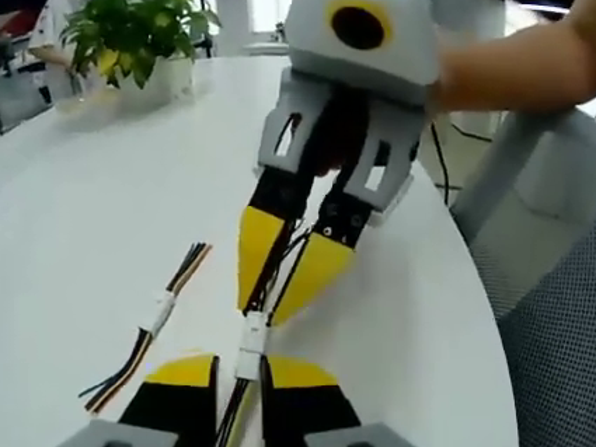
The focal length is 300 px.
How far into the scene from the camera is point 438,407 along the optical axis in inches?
5.49

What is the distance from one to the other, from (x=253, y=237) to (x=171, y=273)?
0.116 metres

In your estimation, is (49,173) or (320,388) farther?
(49,173)

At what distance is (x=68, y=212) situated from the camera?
26.9cm

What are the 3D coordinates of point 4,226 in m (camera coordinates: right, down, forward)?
(-0.366, 0.007, 0.236)

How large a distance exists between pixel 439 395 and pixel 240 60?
1619 millimetres

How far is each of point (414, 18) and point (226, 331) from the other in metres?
0.200

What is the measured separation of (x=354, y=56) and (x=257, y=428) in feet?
0.626

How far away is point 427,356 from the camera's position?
0.169 meters

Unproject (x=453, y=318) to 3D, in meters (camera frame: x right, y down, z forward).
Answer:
(0.120, 0.070, 0.193)

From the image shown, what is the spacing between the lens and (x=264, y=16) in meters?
3.825

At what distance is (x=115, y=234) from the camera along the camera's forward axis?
0.806ft

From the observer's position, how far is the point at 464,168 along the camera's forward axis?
2029 mm

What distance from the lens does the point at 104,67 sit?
0.443 m

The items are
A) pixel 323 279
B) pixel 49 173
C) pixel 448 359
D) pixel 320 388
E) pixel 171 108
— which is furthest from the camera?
pixel 171 108

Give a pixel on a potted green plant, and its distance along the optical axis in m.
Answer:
[135,31], 0.456 m

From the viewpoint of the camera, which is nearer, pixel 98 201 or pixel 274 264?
pixel 274 264

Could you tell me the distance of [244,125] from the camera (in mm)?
494
